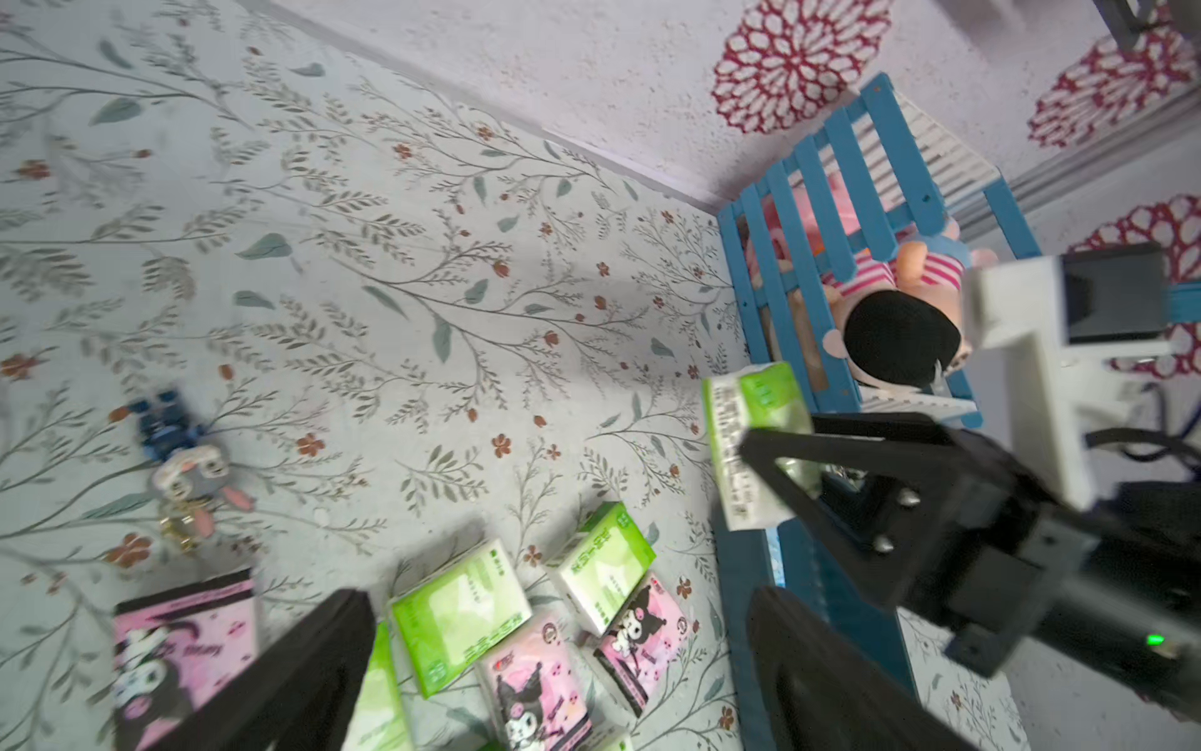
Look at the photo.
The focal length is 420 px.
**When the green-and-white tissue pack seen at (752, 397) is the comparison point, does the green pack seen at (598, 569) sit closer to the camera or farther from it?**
Farther

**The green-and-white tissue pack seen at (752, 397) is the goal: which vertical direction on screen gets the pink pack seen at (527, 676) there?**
Up

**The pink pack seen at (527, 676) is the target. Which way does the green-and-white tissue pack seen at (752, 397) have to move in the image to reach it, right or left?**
Left

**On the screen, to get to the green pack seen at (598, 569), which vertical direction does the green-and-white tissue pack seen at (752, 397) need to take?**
Down

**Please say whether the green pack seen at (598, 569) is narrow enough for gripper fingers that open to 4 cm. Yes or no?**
No

